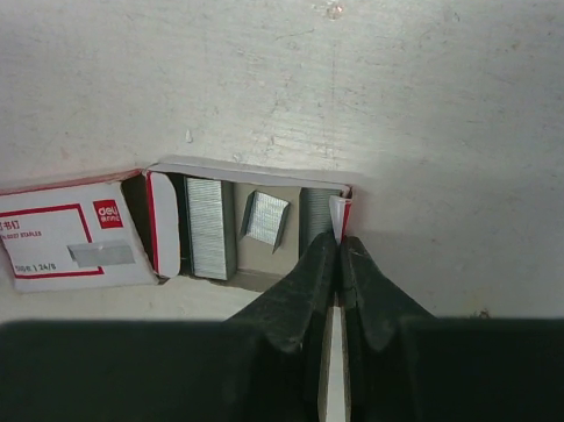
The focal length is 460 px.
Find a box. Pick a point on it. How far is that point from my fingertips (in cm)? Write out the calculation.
Where the fingertips would meet: pixel (337, 245), depth ≈ 14.9 cm
Box: pixel (107, 229), depth ≈ 15.3 cm
Ahead = object depth - fingertip depth = 15.3 - 14.9 = 0.4 cm
Right of the fingertips ≈ -7.8 cm
Down from the fingertips ≈ -0.5 cm
Total distance = √(ahead² + right² + down²) = √(0.4² + (-7.8)² + (-0.5)²) = 7.8 cm
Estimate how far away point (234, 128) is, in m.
0.145
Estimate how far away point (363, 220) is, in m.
0.146
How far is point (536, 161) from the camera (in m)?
0.130
